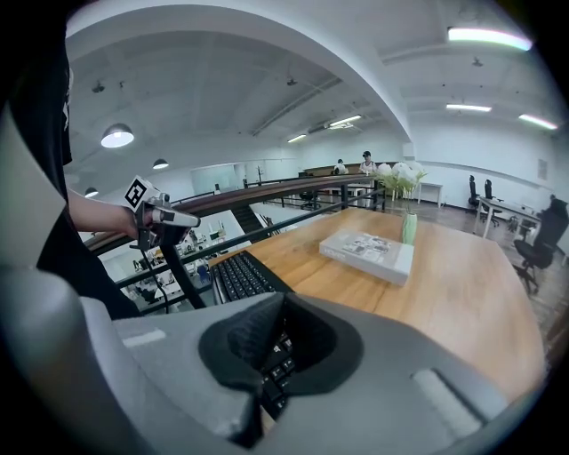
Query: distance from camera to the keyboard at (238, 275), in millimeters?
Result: approximately 334 millimeters
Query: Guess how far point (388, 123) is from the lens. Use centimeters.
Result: approximately 347.2 centimeters
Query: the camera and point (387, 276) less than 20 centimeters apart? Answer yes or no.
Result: no
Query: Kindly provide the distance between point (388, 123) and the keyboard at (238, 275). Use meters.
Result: approximately 6.398 meters
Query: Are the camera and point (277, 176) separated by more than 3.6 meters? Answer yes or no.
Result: yes
